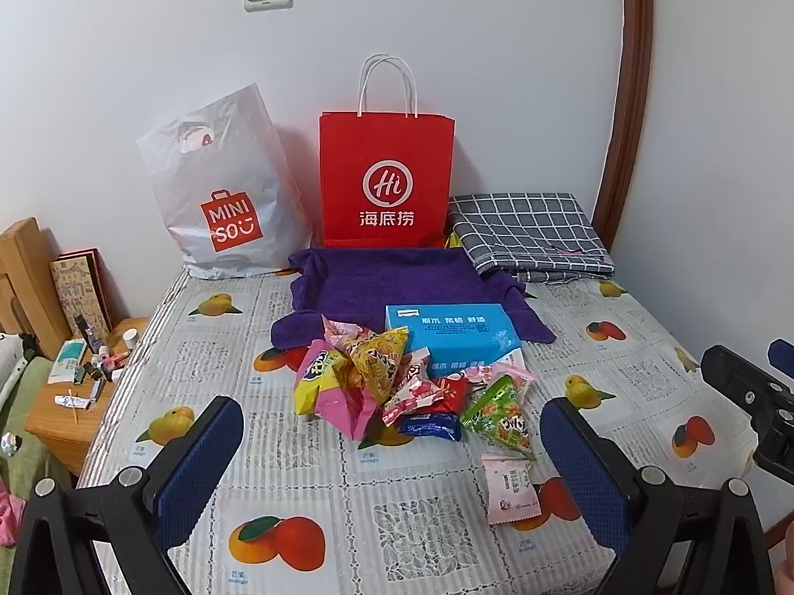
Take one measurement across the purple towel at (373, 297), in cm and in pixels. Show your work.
Real size ≈ 36.0 cm
Endpoints: (291, 299), (526, 294)
Size in the image = √((526 − 291)² + (299 − 294)²) = 235 px
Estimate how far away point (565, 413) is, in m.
0.094
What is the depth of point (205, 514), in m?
0.246
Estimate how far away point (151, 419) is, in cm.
32.5
